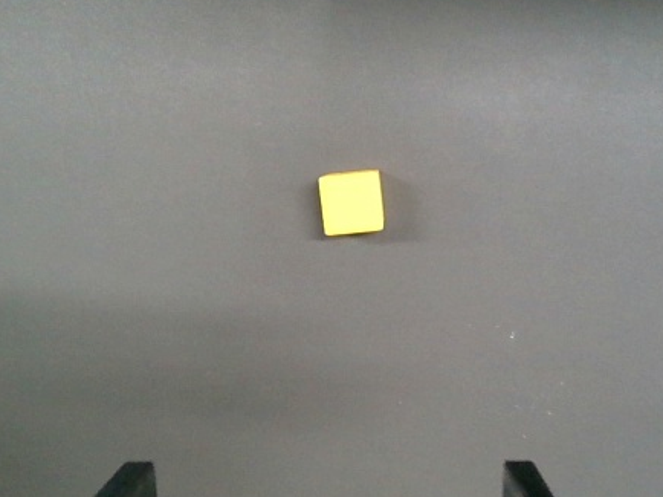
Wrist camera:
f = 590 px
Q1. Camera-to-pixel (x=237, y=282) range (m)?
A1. 0.573 metres

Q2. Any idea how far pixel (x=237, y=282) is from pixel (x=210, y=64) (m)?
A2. 0.201 metres

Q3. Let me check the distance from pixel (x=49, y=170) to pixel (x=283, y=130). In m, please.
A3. 0.228 metres

